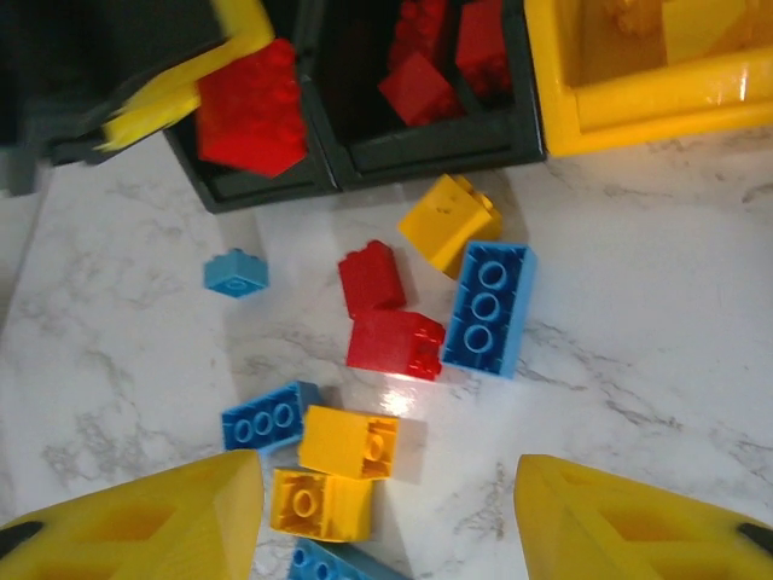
Shifting my gaze from the blue lego located at 234,274 to the blue brick located at 484,332 in this shot, do my eyes move right or left?
Right.
Knock the blue lego located at 234,274 into the blue brick located at 484,332: which way does the blue brick located at 484,332 go on camera, left or right?
Right.
